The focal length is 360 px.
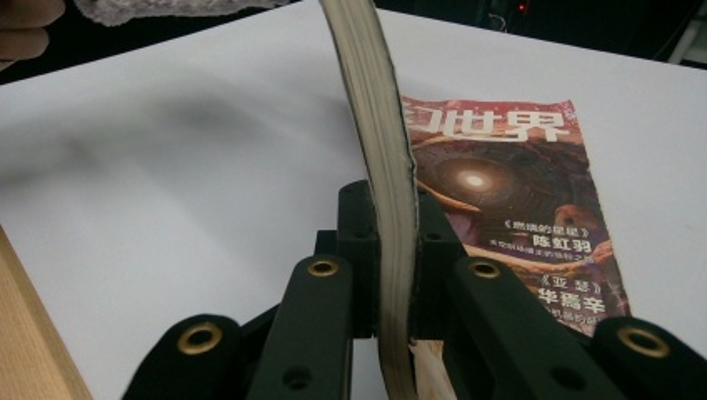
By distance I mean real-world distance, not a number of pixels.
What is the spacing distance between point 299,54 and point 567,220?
33.3 cm

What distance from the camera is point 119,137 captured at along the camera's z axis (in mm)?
290

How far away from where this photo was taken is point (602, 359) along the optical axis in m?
0.057

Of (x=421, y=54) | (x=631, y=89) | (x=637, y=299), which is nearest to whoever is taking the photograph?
(x=637, y=299)

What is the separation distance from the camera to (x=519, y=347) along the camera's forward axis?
53 mm

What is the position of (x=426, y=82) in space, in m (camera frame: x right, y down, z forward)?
(0.070, -0.112, 0.345)

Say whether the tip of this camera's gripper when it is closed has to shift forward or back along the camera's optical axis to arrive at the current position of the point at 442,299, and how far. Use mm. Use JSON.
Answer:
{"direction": "back", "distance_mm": 34}

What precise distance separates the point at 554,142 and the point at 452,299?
0.734 feet

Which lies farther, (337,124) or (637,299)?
(337,124)

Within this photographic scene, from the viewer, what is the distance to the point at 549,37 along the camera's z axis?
1.575m

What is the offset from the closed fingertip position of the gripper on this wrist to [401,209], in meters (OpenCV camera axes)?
(0.001, -0.005, -0.039)

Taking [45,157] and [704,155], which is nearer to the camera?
[704,155]

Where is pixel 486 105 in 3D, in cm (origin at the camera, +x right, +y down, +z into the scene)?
(10.7, -7.6, 29.1)

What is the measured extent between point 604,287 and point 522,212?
0.053m

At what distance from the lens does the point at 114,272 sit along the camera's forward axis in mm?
187

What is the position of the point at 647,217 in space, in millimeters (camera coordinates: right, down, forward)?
(166, 10, 202)

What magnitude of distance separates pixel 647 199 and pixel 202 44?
0.477 meters

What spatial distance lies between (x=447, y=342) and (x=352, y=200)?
42mm

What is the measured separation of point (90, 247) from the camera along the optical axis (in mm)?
201

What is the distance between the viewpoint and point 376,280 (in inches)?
3.06

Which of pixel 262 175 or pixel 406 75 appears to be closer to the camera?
pixel 262 175

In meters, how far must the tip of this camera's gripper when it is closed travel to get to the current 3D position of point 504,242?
0.103

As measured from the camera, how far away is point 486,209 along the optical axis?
0.665 feet

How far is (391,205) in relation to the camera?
7.3 cm

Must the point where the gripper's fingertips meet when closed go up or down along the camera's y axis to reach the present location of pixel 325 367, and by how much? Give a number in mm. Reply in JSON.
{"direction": "down", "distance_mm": 17}

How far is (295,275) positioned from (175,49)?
0.468 m

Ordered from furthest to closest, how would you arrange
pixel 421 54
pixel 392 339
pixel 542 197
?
pixel 421 54, pixel 542 197, pixel 392 339
